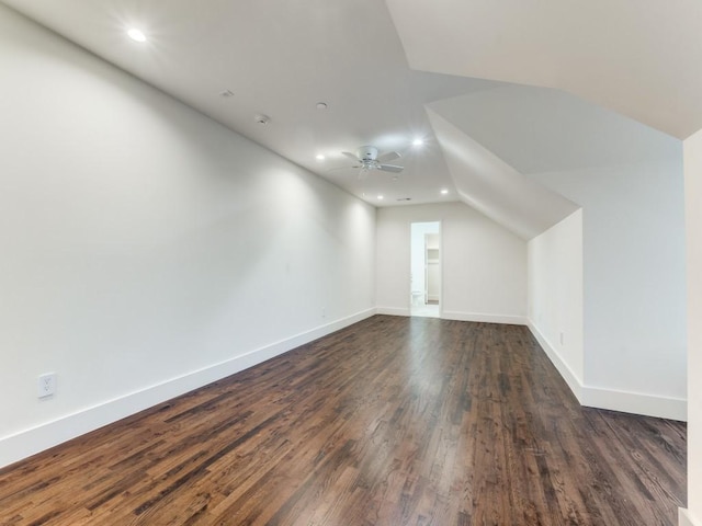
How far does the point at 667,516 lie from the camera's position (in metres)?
1.46

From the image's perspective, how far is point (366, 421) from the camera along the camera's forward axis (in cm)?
238

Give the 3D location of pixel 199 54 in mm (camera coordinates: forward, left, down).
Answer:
(2152, 1080, -1486)

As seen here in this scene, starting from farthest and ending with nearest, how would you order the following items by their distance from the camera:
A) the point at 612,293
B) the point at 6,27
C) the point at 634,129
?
the point at 612,293, the point at 634,129, the point at 6,27

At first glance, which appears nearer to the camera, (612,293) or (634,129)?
(634,129)

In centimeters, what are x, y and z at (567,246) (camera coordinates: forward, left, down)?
(323, -231, -18)

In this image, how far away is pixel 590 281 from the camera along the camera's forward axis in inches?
105

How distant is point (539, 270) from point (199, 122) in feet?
17.2

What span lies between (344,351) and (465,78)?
348 centimetres

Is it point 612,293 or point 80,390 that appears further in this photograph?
point 612,293

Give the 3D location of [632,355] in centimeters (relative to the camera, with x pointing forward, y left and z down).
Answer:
(255, -237, 78)

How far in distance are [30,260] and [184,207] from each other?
46.4 inches

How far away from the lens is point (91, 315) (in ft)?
7.23

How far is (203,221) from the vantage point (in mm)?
3064

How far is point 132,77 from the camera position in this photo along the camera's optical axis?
2.46 meters

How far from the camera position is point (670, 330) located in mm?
2436

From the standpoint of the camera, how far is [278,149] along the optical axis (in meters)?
3.92

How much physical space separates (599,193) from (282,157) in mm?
3581

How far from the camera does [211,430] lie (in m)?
2.23

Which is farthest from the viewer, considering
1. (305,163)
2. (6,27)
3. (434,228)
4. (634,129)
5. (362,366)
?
(434,228)

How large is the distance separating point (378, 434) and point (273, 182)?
321 centimetres

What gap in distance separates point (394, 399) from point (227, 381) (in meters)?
1.73
